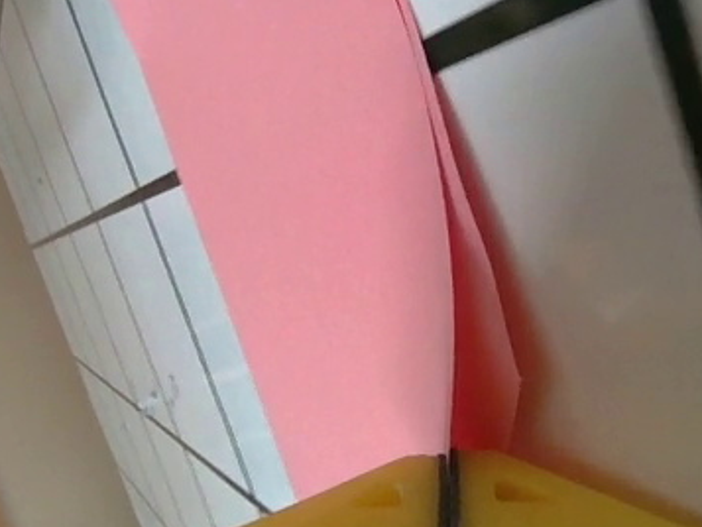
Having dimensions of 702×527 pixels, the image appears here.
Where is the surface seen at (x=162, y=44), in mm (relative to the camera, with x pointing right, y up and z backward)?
(-37, 44, -157)

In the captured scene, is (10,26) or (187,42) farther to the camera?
(10,26)

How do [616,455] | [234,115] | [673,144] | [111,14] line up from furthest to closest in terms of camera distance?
1. [111,14]
2. [234,115]
3. [616,455]
4. [673,144]

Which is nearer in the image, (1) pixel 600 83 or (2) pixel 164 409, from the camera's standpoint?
(1) pixel 600 83

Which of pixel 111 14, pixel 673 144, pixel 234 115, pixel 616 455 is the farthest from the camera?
pixel 111 14

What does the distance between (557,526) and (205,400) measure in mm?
199

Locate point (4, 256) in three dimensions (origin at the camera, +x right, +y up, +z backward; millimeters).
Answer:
(-303, 8, -719)

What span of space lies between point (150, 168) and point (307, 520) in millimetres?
154

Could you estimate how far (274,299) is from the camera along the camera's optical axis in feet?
0.511

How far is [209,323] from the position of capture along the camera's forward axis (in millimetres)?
218

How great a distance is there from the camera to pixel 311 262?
5.14 inches

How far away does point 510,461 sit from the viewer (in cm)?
8.5

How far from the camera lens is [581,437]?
0.274 ft

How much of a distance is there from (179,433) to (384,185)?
26.1 cm

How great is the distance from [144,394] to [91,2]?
22.3 cm

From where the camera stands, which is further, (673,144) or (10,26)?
(10,26)

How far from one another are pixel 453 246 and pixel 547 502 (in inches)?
1.18

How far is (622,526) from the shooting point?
2.78 inches

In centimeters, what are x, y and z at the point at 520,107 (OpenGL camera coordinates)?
(1.6, 1.5, -7.2)

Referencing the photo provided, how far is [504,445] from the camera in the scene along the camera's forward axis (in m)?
0.096

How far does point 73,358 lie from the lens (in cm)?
73.6

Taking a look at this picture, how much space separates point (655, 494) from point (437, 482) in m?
0.022

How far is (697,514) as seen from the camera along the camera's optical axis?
0.072 metres
